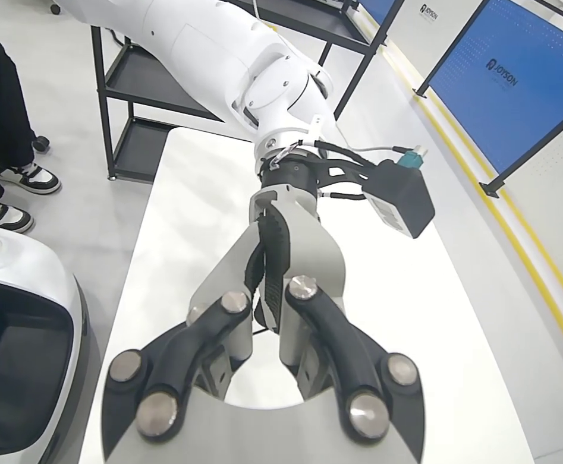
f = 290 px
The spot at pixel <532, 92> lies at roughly 128.8 cm from the camera.
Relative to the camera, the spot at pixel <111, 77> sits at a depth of 69.7 cm.
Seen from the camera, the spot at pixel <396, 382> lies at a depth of 6.7 cm.
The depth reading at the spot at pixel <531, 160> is 132.0 cm.
